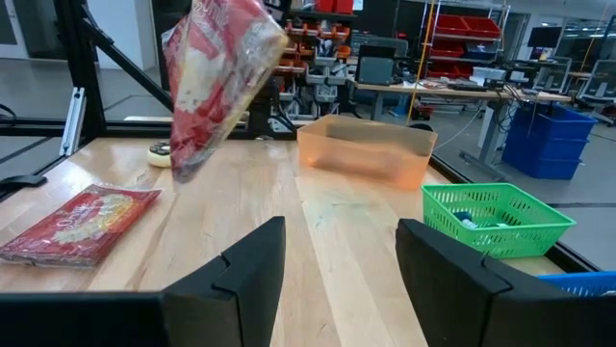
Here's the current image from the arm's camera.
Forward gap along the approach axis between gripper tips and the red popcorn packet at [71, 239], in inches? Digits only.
8
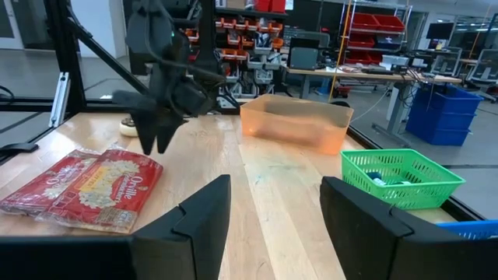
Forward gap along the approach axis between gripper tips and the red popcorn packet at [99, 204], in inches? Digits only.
7
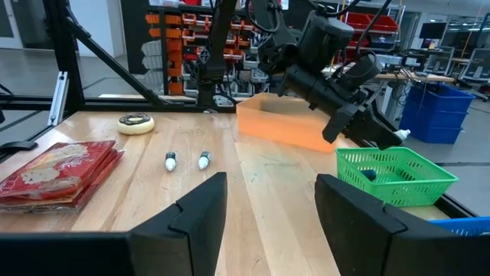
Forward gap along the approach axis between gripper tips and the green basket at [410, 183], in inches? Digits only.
9
